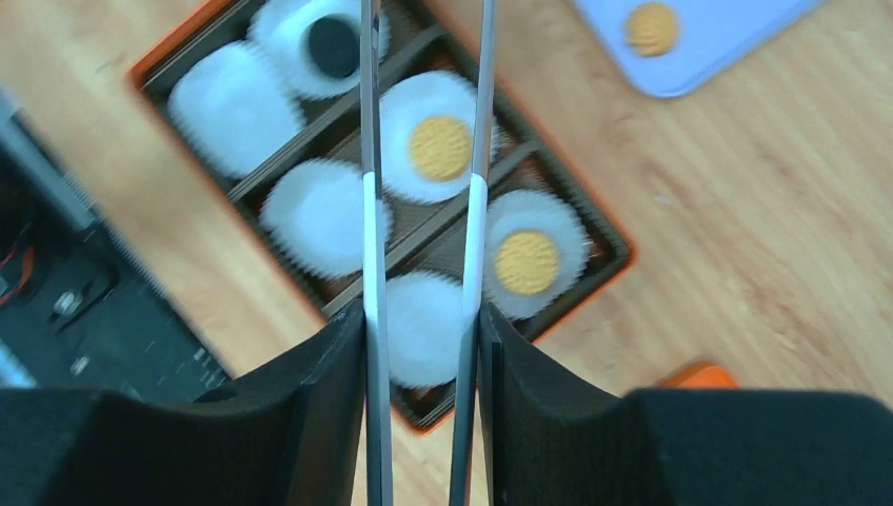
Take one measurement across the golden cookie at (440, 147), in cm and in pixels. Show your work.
True size ≈ 4.8 cm
Endpoints: (435, 180), (445, 117)
Size in the image = √((445 - 435)² + (180 - 117)²) = 64 px
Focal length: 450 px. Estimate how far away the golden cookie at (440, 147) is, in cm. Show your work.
Depth = focal length · true size / size in the image = 450 · 4.8 / 64 = 33.8 cm
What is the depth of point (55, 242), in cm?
35.2
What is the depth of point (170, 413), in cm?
4.2
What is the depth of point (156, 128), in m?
0.360
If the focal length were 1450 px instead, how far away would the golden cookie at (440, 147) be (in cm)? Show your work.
Depth = focal length · true size / size in the image = 1450 · 4.8 / 64 = 108.8 cm
